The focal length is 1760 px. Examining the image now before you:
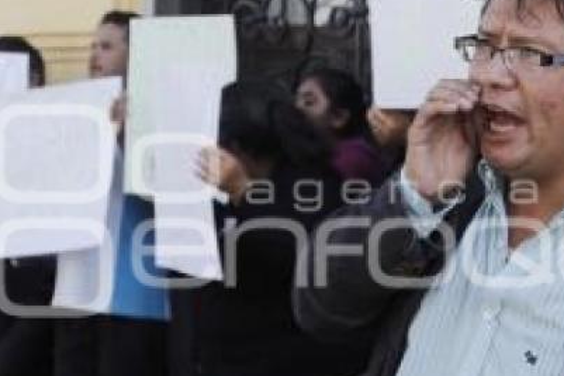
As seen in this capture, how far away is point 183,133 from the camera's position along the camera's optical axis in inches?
194

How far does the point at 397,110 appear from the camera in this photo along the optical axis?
421 centimetres

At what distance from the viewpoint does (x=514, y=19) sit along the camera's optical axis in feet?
7.78

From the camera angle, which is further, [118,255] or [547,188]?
[118,255]

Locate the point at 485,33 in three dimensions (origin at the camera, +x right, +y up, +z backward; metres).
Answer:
(0.28, 0.21, -2.41)

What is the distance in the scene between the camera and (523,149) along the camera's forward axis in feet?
7.83

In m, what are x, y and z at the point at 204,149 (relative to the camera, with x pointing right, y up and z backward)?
(-0.21, 0.10, -4.69)

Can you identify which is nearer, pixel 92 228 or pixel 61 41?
pixel 92 228

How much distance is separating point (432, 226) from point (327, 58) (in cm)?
346

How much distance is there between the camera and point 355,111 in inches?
199

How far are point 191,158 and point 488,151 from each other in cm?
254

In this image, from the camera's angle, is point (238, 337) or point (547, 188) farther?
point (238, 337)

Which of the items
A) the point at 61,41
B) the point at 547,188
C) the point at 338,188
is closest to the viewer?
the point at 547,188

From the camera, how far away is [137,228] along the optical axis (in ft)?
18.3

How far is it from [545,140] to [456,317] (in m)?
0.30

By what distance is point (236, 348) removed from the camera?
4.79 metres

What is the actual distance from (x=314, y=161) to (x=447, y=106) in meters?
2.26

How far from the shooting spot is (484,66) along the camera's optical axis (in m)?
2.39

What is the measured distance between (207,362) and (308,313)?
225cm

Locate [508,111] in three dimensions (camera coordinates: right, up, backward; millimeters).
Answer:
(307, 103, -2380)

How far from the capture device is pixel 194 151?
4896 mm

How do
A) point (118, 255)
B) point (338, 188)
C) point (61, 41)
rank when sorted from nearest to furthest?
point (338, 188)
point (118, 255)
point (61, 41)

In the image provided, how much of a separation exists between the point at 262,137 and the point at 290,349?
0.58m
